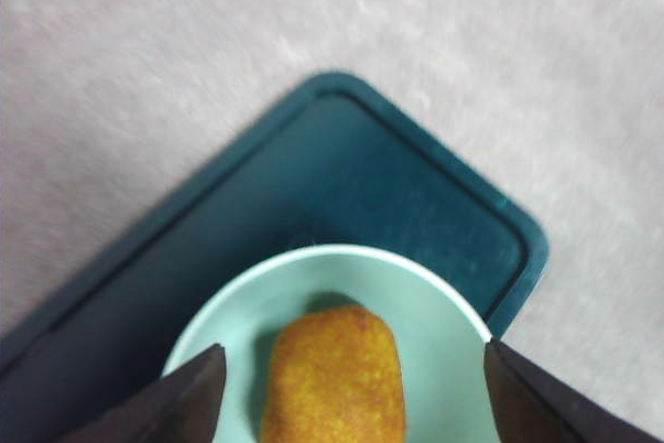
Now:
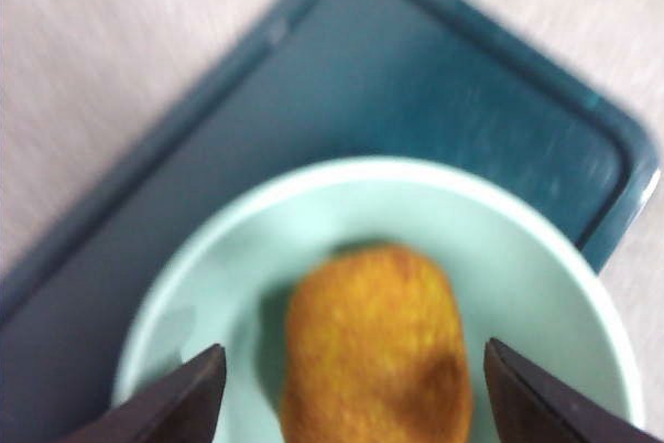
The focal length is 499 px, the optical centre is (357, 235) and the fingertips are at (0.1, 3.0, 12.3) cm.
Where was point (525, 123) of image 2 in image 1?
[453, 217]
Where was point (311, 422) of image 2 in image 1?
[288, 436]
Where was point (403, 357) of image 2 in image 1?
[359, 387]
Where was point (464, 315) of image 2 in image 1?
[402, 359]
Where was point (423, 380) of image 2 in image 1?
[372, 405]
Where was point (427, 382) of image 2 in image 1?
[375, 407]
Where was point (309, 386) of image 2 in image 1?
[289, 407]
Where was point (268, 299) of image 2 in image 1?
[255, 342]
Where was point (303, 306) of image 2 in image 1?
[285, 346]
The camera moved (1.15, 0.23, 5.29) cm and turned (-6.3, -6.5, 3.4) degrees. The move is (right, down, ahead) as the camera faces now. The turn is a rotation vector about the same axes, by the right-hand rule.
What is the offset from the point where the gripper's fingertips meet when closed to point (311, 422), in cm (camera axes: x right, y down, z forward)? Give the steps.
In image 1: (288, 436)
Lens distortion: small
Without the rotation = (288, 436) rotated by (6.3, 6.5, -3.4) degrees = (356, 375)
Shift in y = 375 − 422 = -47 px
Pixels from centre = 375 − 235 = 140 px
Depth = (focal length × move down − pixels from centre × move ahead) ÷ shift = (499 × 0.23 − 140 × 5.29) ÷ (-47) = (114.77 − 740.6) ÷ (-47) = -625.83 ÷ (-47) = 13.3 cm
Right of the camera = (x − centre x) × depth ÷ focal length = (311 − 357) × 13.3 ÷ 499 = -1.2 cm
Down from the camera = (y − centre y) × depth ÷ focal length = (422 − 235) × 13.3 ÷ 499 = 5.0 cm
From the fingertips = (right, down, depth) − fingertips = (-1.2, 5.0, 13.3) − (0.1, 3.0, 12.3) = (-1.3, 2.0, 1.0) cm
Between the fingers? no
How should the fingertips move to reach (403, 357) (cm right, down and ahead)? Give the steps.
In image 1: (359, 387)
Lens distortion: small
Without the rotation = (359, 387) rotated by (6.3, 6.5, -3.4) degrees = (422, 328)
Shift in y = 328 − 357 = -29 px
Pixels from centre = 328 − 235 = 93 px
Depth = (focal length × move down − pixels from centre × move ahead) ÷ shift = (499 × 0.23 − 93 × 5.29) ÷ (-29) = (114.77 − 491.97) ÷ (-29) = -377.2 ÷ (-29) = 13.0 cm
Right of the camera = (x − centre x) × depth ÷ focal length = (403 − 357) × 13.0 ÷ 499 = 1.2 cm
Down from the camera = (y − centre y) × depth ÷ focal length = (357 − 235) × 13.0 ÷ 499 = 3.2 cm
From the fingertips = (right, down, depth) − fingertips = (1.2, 3.2, 13.0) − (0.1, 3.0, 12.3) = (1.1, 0.2, 0.7) cm
Between the fingers? maybe
